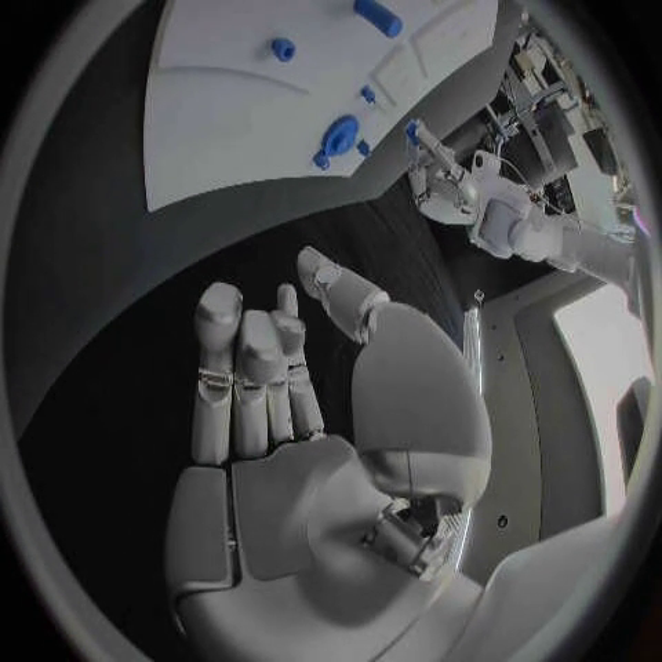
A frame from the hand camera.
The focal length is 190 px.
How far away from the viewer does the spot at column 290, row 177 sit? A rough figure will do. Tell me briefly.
About 9 inches from the camera.
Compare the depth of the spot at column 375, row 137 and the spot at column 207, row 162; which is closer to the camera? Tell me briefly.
The spot at column 207, row 162 is nearer.
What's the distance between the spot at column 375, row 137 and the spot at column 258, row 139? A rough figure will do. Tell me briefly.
About 10 inches apart.
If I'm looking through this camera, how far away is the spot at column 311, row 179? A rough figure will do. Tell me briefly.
It's about 12 inches away.
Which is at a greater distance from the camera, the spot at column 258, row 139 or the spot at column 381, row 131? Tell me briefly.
The spot at column 381, row 131 is the farther one.
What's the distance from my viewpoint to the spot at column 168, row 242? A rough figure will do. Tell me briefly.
Maybe 7 inches.
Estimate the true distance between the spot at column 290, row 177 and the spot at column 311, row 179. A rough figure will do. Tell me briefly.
They're about 3 inches apart.
